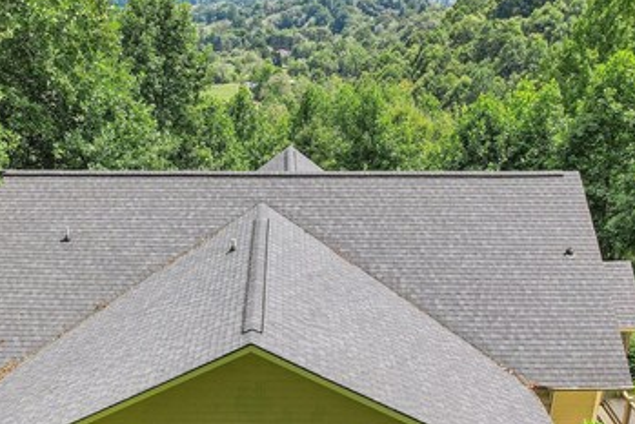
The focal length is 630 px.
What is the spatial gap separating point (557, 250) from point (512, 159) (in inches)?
556

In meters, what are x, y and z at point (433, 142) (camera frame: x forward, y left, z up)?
(40.54, -7.07, 4.19)

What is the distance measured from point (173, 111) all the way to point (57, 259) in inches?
844

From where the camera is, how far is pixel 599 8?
34.0m

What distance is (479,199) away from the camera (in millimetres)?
15882

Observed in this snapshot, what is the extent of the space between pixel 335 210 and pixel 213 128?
22238 mm

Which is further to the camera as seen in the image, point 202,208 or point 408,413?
point 202,208

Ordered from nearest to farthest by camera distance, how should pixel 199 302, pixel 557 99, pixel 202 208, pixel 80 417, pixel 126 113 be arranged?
1. pixel 80 417
2. pixel 199 302
3. pixel 202 208
4. pixel 126 113
5. pixel 557 99

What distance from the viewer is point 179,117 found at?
34352mm

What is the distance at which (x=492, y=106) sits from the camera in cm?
2851

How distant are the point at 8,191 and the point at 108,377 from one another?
7707 millimetres

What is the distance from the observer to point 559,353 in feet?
41.8

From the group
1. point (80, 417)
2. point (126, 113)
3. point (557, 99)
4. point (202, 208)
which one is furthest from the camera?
point (557, 99)

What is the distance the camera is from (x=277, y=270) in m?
11.8

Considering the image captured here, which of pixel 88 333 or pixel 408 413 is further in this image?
pixel 88 333

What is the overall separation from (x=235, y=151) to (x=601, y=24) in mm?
19969

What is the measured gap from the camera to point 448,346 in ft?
40.3

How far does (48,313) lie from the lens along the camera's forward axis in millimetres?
12769

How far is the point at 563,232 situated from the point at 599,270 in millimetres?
1251

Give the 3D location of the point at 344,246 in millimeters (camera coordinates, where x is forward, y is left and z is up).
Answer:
(14679, -590, -821)

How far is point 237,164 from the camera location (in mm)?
36880

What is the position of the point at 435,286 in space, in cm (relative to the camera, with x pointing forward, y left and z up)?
(1396, -253, -165)

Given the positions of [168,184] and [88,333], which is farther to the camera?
[168,184]
